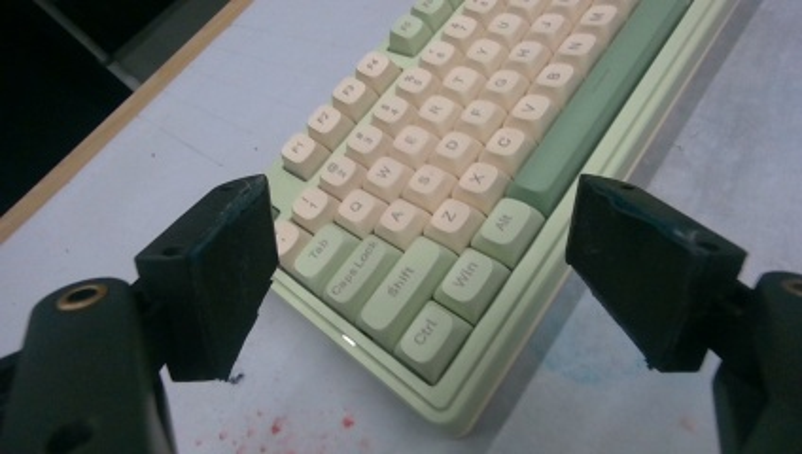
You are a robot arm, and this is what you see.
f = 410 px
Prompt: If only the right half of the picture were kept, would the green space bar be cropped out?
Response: no

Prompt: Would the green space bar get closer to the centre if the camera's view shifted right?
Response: yes

